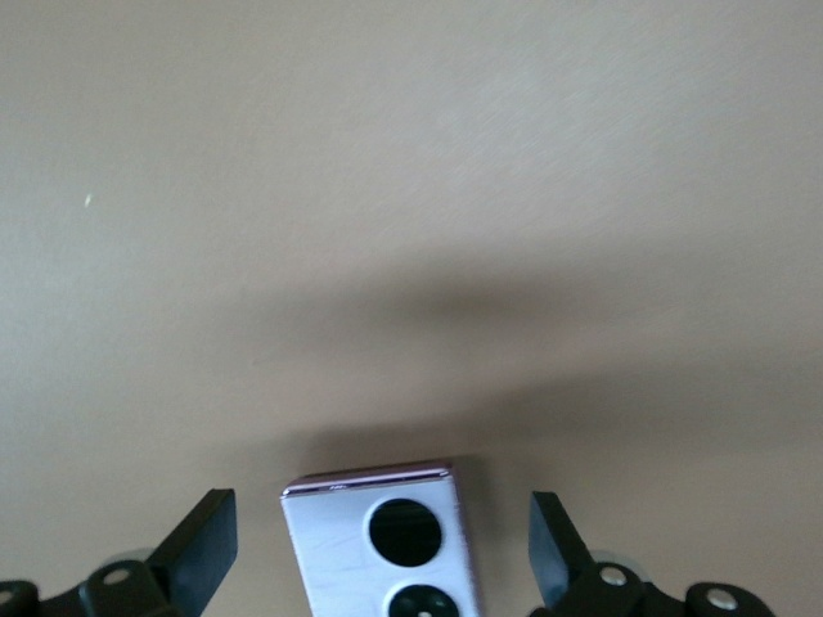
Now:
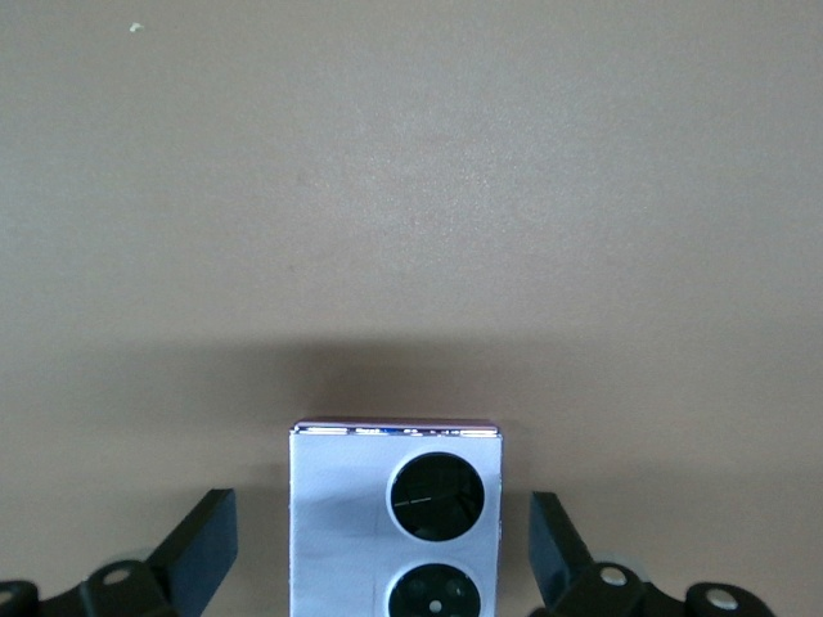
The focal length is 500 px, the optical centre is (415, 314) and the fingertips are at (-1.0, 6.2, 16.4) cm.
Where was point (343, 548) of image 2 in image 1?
[342, 579]
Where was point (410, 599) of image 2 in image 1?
[404, 612]
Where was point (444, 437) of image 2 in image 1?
[401, 486]
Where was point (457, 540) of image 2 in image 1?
[430, 564]
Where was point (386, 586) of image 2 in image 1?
[382, 605]
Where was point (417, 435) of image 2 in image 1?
[380, 486]
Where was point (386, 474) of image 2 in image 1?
[362, 519]
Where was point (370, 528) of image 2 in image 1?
[360, 562]
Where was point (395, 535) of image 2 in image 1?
[380, 565]
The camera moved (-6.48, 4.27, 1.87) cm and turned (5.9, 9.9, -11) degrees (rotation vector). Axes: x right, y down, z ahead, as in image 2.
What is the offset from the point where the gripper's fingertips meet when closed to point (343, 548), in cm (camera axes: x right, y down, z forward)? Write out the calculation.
Same point in image 1: (342, 579)
Lens distortion: small
With the camera's turn undone = (342, 579) rotated by (-5.9, -9.9, 11) degrees = (182, 635)
Parallax in x = 182 - 343 = -161 px
Pixels from centre = 182 - 415 = -233 px
Depth = (focal length * move right - pixels from centre * move ahead) / parallax = (500 * (-6.48) - (-233) * 1.87) / (-161) = (-3240 - (-435.71)) / (-161) = -2804.29 / (-161) = 17.4 cm
Right of the camera = (x - centre x) * depth / focal length = (343 - 415) * 17.4 / 500 = -2.5 cm
Down from the camera = (y - centre y) * depth / focal length = (548 - 314) * 17.4 / 500 = 8.1 cm
Offset = (right, down, depth) - fingertips = (-2.5, 8.1, 17.4) - (-1.0, 6.2, 16.4) = (-1.5, 1.9, 1.0) cm
If I closed now, would that point be between the fingertips? no
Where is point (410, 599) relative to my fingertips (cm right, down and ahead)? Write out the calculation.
Same point in image 1: (404, 612)
Lens distortion: small
With the camera's turn undone = (404, 612) rotated by (-5.9, -9.9, 11) degrees = (244, 680)
Parallax in x = 244 - 410 = -166 px
Pixels from centre = 244 - 415 = -171 px
Depth = (focal length * move right - pixels from centre * move ahead) / parallax = (500 * (-6.48) - (-171) * 1.87) / (-166) = (-3240 - (-319.77)) / (-166) = -2920.23 / (-166) = 17.6 cm
Right of the camera ~ -0.2 cm
Down from the camera ~ 10.2 cm
Offset = (right, down, depth) - fingertips = (-0.2, 10.2, 17.6) - (-1.0, 6.2, 16.4) = (0.8, 4.0, 1.2) cm
If I closed now, would that point be between the fingertips? no
